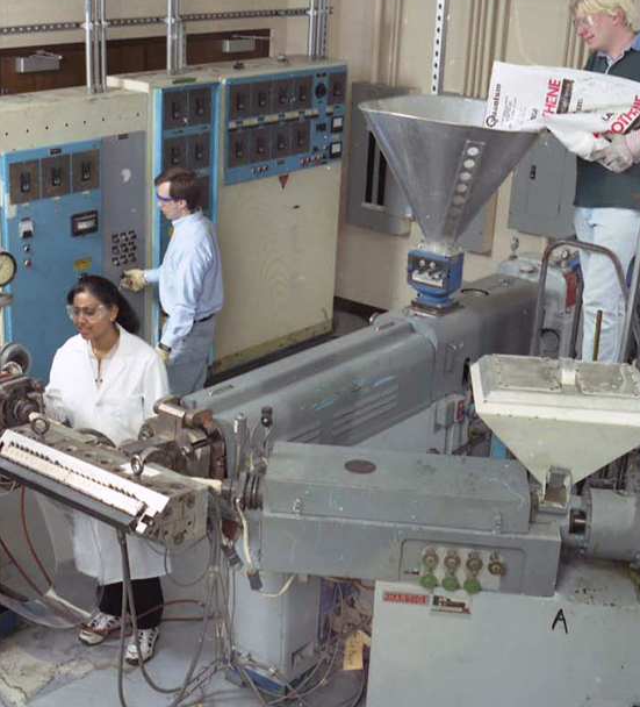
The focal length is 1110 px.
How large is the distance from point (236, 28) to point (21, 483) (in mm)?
4672

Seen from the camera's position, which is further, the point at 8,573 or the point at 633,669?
the point at 8,573

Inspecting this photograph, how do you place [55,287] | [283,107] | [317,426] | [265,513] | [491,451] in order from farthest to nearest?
[283,107] > [55,287] > [491,451] > [317,426] > [265,513]

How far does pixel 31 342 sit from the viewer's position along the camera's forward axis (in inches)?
204

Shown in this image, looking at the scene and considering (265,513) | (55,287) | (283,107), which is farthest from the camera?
(283,107)

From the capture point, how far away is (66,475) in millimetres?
2583

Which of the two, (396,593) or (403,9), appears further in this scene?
(403,9)

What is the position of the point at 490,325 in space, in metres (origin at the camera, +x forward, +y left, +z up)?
(4.14, -0.63, 0.11)

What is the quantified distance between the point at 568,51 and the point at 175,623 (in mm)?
3799

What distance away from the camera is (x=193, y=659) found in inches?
146

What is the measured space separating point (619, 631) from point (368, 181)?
14.9ft

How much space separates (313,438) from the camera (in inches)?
134

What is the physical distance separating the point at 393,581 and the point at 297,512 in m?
0.31

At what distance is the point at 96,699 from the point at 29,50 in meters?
3.42

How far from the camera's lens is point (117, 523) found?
2.44 meters

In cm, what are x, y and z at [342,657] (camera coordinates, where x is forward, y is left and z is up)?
(391, -7, -105)

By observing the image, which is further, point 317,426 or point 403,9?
point 403,9

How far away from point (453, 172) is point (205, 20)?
315 cm

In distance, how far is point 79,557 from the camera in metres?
3.70

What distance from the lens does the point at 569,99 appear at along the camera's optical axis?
355 centimetres

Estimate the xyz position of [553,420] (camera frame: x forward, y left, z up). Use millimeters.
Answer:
(2700, -556, -158)

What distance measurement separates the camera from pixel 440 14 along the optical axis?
3802 mm

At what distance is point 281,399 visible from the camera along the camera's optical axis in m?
3.25
